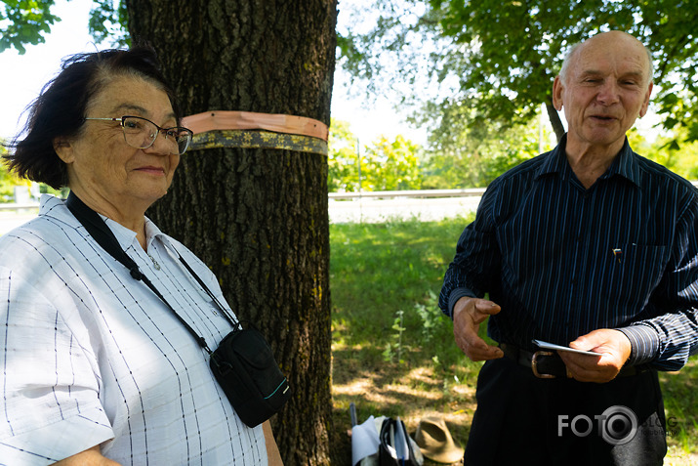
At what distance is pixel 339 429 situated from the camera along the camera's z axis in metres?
3.34

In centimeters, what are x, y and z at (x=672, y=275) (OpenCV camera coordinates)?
(122, 16, 182)

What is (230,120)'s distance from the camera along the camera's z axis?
92.5 inches

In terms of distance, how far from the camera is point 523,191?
2.12 m

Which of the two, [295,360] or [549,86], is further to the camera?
[549,86]

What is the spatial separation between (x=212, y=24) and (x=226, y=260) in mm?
1157

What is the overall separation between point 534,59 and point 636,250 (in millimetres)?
4775

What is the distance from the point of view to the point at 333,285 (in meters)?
7.06

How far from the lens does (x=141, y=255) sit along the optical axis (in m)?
1.46

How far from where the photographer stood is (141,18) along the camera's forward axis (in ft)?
8.14

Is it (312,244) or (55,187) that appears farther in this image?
(312,244)

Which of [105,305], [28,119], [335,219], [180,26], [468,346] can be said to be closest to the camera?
[105,305]

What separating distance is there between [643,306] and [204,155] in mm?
2032

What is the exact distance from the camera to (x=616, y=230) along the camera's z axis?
74.4 inches

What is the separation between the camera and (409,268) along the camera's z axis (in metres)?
7.73

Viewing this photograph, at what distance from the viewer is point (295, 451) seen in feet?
8.86

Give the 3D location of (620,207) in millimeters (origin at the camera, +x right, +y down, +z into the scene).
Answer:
(1074, -100, 1909)

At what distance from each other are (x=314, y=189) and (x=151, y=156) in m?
1.17

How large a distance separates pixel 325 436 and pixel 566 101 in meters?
2.20

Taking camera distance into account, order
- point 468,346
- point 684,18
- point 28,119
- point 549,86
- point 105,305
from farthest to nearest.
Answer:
point 549,86, point 684,18, point 468,346, point 28,119, point 105,305

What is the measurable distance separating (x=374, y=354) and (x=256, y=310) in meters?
2.57

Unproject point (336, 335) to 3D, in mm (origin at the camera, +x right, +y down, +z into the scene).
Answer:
(-139, 1123, 5289)

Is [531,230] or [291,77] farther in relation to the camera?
[291,77]
